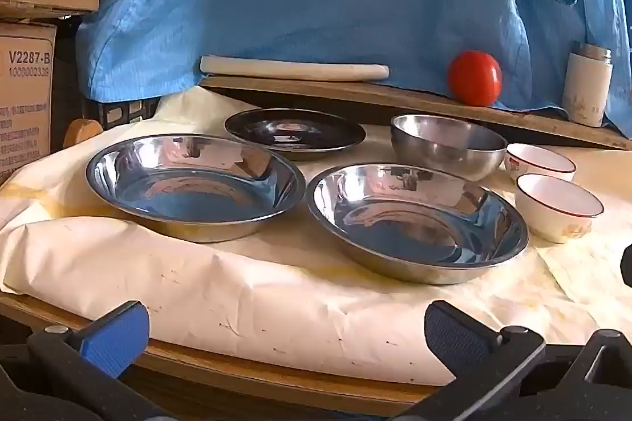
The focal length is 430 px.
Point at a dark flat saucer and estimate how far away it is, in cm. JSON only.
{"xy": [295, 133], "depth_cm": 52.5}
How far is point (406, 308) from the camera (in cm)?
21.5
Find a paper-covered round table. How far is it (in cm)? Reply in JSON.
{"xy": [225, 306], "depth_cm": 20.4}
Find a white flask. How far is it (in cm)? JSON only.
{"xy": [587, 89], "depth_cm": 45.2}
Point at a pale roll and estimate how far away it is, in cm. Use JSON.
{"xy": [294, 69], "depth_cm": 51.0}
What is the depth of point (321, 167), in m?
0.42
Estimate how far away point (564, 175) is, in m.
0.38
